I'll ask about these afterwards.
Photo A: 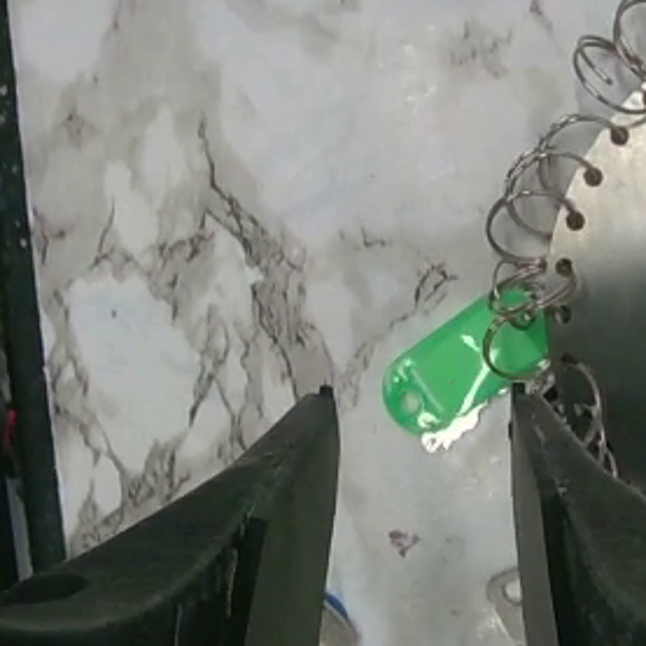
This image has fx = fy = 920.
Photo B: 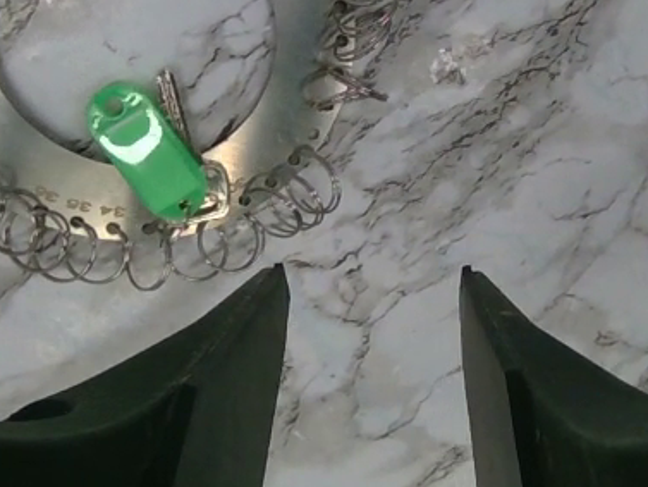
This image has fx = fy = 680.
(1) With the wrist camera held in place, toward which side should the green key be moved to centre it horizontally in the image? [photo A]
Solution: Left.
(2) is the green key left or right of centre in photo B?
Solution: Left.
